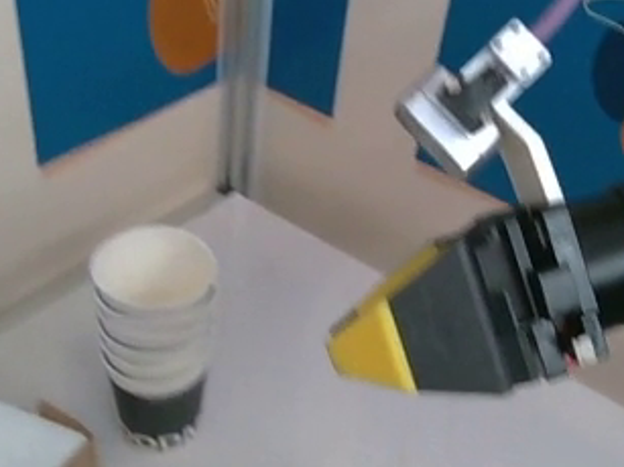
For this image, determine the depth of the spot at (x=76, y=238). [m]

I'd estimate 0.871 meters.

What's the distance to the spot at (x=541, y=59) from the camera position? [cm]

About 29.8 centimeters from the camera.

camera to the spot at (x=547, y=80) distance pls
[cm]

Approximately 74.1 centimeters.

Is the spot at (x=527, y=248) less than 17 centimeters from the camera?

No

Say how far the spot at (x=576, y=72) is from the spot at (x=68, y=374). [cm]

roughly 54.2 centimeters

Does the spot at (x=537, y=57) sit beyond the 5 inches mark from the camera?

Yes

